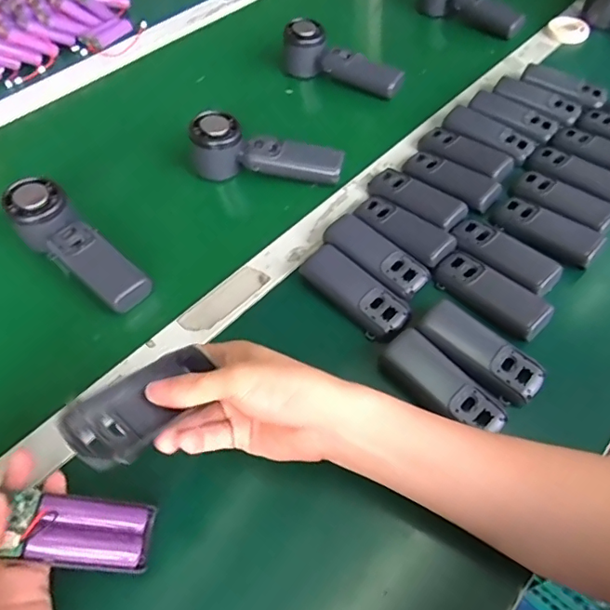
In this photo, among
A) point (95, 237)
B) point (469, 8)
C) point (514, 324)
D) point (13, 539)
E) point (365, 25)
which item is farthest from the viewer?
point (365, 25)

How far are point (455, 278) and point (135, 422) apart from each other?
0.959ft

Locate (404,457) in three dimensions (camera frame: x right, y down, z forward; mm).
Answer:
(64, 98, 338)

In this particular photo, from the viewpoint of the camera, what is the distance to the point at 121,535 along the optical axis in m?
0.353

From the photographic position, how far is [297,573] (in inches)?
15.46

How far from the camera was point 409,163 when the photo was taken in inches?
22.35

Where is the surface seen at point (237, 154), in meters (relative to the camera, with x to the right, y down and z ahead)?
(-0.072, -0.162, 0.570)

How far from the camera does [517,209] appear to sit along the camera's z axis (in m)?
0.510

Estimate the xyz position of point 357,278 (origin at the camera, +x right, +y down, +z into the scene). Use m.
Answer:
(0.048, -0.024, 0.474)

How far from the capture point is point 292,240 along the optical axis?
0.526m

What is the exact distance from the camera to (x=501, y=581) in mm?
369

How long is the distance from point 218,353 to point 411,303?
177 mm

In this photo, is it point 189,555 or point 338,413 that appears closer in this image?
point 338,413

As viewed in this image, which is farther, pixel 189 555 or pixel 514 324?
pixel 514 324

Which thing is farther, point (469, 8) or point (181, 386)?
point (469, 8)

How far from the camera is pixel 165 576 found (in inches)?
14.93

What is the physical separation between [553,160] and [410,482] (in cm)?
39.3

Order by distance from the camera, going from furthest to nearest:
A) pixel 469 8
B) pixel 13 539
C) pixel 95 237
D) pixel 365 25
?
pixel 365 25, pixel 469 8, pixel 95 237, pixel 13 539

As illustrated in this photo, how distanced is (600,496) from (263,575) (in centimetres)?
23.6

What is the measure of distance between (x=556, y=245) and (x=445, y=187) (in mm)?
123

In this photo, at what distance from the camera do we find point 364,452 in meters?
0.345

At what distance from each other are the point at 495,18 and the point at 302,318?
53.0 cm

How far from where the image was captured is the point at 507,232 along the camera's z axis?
506 millimetres
